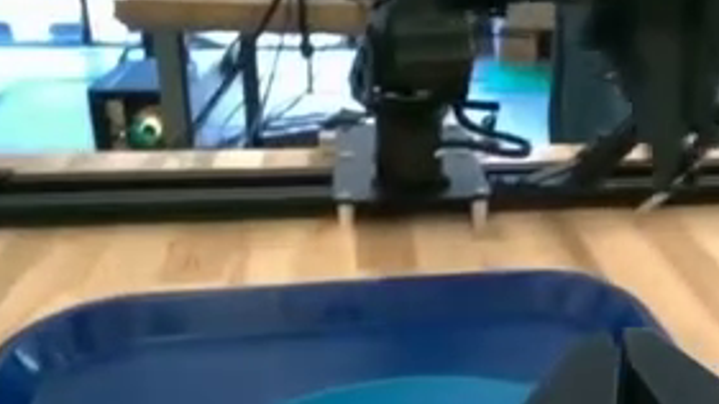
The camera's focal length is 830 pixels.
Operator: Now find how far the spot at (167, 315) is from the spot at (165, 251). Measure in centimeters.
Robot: ~12.8 cm.
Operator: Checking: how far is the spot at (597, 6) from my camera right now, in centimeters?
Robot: ~30.2 cm.
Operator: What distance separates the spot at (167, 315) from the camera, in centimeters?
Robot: ~52.4 cm.
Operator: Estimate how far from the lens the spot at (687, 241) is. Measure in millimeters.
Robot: ~627 mm.
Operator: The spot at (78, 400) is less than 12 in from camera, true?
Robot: No.
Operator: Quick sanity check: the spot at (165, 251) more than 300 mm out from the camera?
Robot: Yes.
